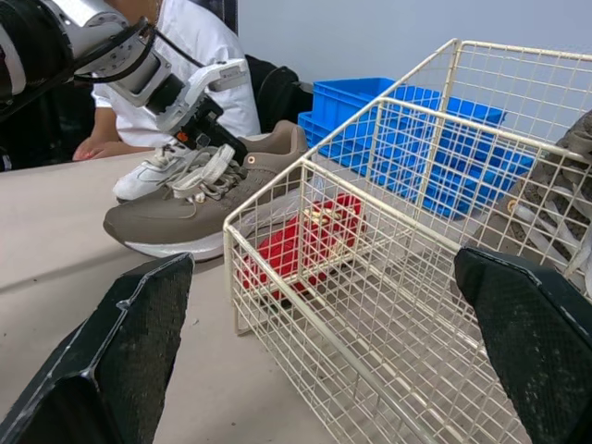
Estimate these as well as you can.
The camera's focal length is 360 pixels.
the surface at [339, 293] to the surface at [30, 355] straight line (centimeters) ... 25
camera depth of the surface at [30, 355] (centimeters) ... 27
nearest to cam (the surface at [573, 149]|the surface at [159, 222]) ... surface at [573, 149]
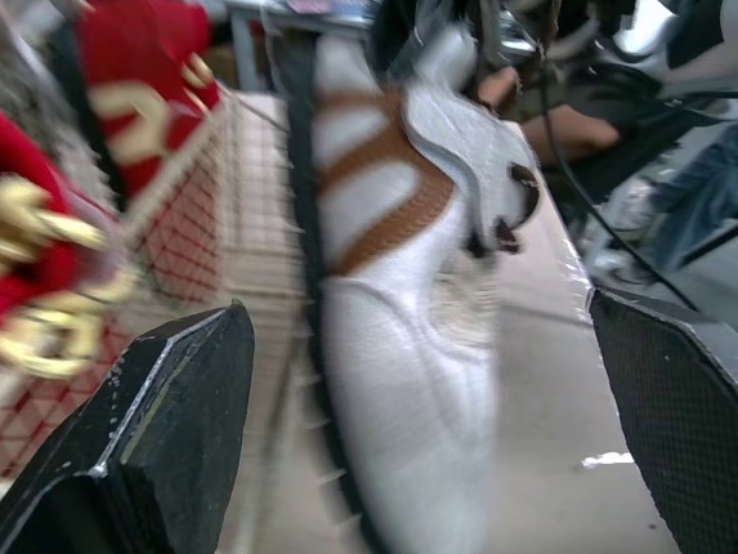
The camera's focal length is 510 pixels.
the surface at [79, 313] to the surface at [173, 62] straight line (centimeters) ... 15
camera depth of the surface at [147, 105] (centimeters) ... 24
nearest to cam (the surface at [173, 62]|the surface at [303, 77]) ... surface at [303, 77]
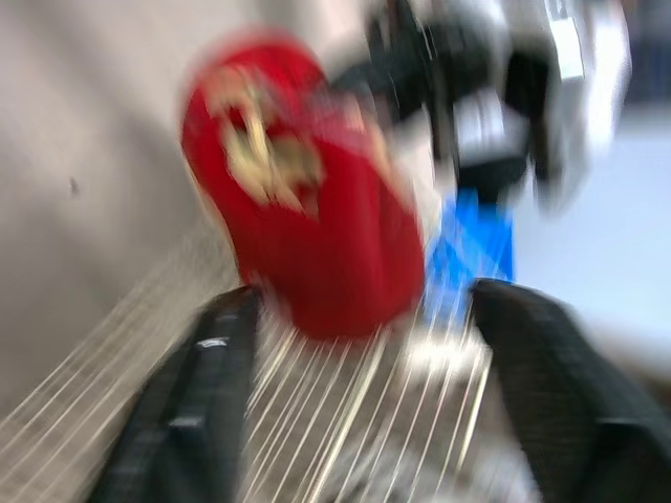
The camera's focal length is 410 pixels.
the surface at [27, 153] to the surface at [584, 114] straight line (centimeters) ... 24
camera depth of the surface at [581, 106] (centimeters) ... 15
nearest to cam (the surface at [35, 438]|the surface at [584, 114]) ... surface at [584, 114]
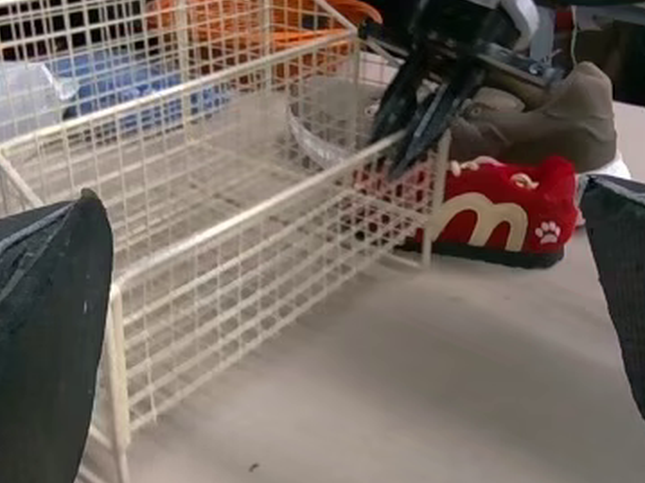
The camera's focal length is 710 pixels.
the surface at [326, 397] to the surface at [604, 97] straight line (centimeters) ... 29
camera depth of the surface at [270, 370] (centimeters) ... 37
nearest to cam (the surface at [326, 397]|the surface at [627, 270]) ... surface at [627, 270]
